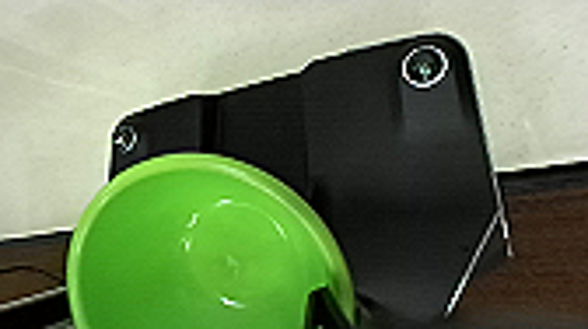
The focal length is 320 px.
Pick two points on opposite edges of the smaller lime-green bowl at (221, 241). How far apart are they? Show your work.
True size ~ 12.5 cm
Edges: (71, 241), (334, 241)
Size in the image = 334 - 71 = 263 px
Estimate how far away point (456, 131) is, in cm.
39.0
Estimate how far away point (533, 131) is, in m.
0.580
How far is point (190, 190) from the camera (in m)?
0.163
